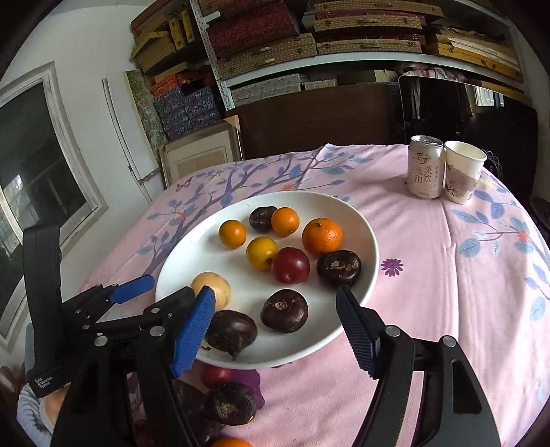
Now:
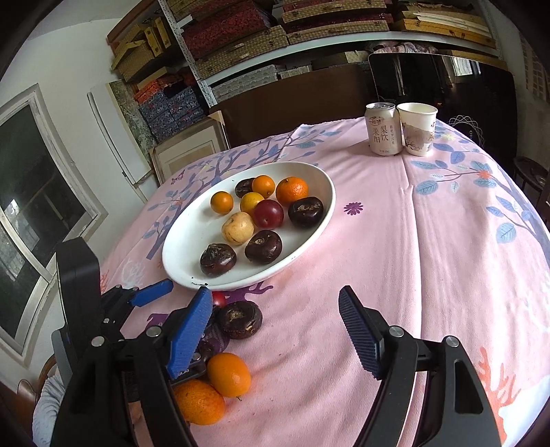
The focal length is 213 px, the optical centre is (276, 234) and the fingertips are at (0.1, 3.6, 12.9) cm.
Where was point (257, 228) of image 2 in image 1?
[276, 282]
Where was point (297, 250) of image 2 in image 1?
[327, 324]
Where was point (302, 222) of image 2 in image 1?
[335, 284]
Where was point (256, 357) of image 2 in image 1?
[267, 438]
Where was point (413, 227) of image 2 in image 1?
[454, 300]
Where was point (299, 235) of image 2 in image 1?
[328, 298]
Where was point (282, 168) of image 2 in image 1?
[309, 201]
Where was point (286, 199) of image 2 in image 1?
[316, 248]
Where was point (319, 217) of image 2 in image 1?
[355, 279]
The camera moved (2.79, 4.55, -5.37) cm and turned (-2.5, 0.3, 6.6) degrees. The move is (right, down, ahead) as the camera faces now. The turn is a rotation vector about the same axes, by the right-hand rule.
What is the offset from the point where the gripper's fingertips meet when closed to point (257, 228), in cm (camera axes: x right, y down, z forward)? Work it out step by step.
In image 1: (276, 282)
Lens distortion: small
Corrected for the turn = (276, 282) rotated by (2.5, -0.3, -6.6) degrees = (280, 272)
Parallax in y = 272 - 228 = 44 px
Pixels from centre = 272 - 234 = 38 px
Depth = (focal length * move down - pixels from centre * move ahead) / parallax = (213 * 4.55 - 38 * (-5.37)) / 44 = (969.15 - (-204.06)) / 44 = 1173.21 / 44 = 26.7 cm
Right of the camera = (x - centre x) * depth / focal length = (257 - 276) * 26.7 / 213 = -2.4 cm
Down from the camera = (y - centre y) * depth / focal length = (228 - 234) * 26.7 / 213 = -0.8 cm
From the fingertips = (right, down, depth) - fingertips = (-2.4, -0.8, 26.7) - (0.1, 3.6, 12.9) = (-2.5, -4.4, 13.8) cm
Between the fingers? no
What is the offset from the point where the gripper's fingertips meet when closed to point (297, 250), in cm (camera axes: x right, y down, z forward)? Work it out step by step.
In image 1: (327, 324)
Lens distortion: too large to triangulate
Depth by eye: about 19.2 cm
Right of the camera = (x - centre x) * depth / focal length = (297 - 276) * 19.2 / 213 = 1.9 cm
Down from the camera = (y - centre y) * depth / focal length = (250 - 234) * 19.2 / 213 = 1.4 cm
From the fingertips = (right, down, depth) - fingertips = (1.9, 1.4, 19.2) - (0.1, 3.6, 12.9) = (1.8, -2.2, 6.3) cm
Between the fingers? no
